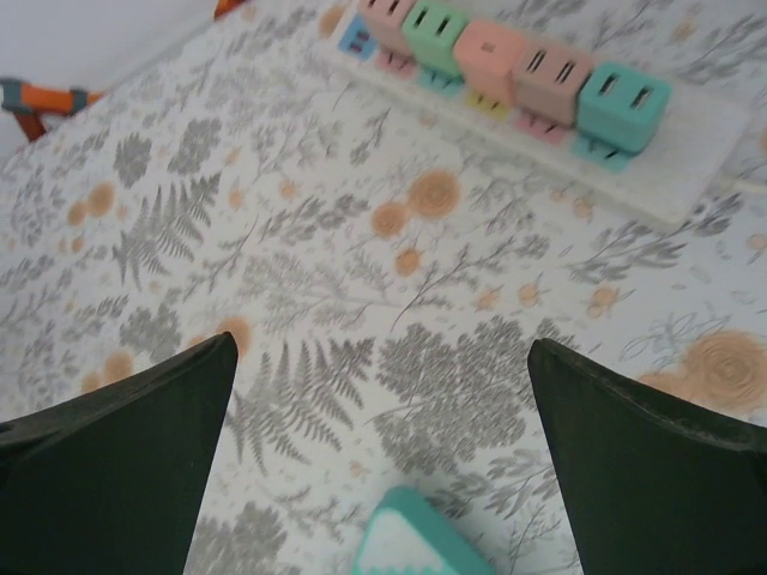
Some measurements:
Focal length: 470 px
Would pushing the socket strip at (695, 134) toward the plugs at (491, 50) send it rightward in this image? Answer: no
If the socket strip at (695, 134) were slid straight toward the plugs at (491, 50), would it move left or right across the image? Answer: left
